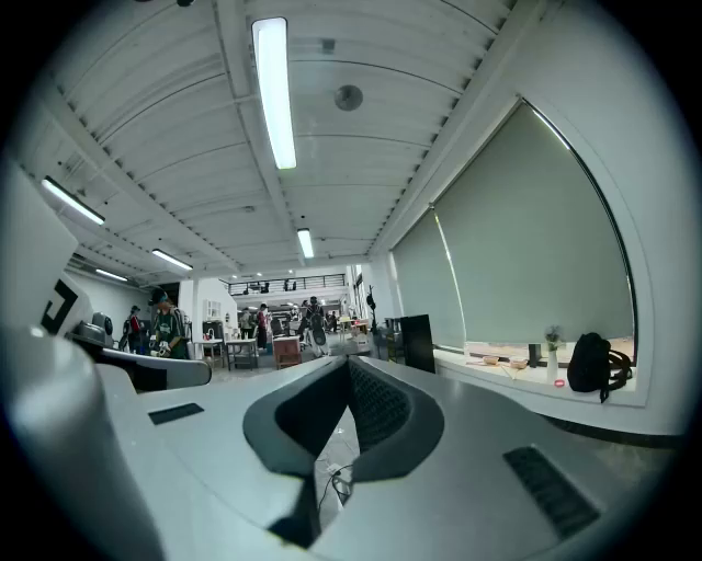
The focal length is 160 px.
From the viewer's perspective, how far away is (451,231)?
187.9 centimetres

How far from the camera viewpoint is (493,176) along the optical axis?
1.151 metres

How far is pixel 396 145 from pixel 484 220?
1.240 meters

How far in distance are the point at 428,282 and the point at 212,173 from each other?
3.294 m

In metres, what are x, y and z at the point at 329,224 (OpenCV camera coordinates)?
(-0.385, -0.996, 2.961)

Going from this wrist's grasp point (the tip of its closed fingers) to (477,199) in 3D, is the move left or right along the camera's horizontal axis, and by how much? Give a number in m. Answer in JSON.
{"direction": "right", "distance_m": 1.344}

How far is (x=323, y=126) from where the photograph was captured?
123.4cm

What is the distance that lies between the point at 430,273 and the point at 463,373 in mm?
1466

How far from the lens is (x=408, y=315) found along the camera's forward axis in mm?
3229

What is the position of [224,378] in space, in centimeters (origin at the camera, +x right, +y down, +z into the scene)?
(-269.8, 215.4, 272.4)

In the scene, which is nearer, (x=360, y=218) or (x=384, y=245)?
(x=360, y=218)

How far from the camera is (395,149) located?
5.174ft

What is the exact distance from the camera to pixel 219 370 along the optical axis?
126.54 inches

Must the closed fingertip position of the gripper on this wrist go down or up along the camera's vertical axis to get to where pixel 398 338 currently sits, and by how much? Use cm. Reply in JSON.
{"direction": "down", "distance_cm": 72.3}

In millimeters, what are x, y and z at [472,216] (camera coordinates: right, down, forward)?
(1329, -676, 1520)

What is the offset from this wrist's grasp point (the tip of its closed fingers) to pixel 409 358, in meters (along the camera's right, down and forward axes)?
(0.716, 0.919, 1.714)

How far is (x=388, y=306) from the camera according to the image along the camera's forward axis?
12.124 ft

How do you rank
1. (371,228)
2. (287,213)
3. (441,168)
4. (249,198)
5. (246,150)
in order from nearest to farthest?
1. (246,150)
2. (441,168)
3. (249,198)
4. (287,213)
5. (371,228)

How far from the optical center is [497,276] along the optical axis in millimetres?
1311

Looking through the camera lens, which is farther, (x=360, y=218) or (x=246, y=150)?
(x=360, y=218)

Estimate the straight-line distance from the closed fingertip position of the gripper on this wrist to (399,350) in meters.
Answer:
2.192

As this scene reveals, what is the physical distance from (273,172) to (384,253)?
2.826m

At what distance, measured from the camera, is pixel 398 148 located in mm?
1565

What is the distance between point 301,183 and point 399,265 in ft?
8.028

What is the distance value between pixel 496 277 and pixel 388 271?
2415 millimetres

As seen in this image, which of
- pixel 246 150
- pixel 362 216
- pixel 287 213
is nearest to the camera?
pixel 246 150

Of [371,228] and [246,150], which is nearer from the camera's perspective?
[246,150]
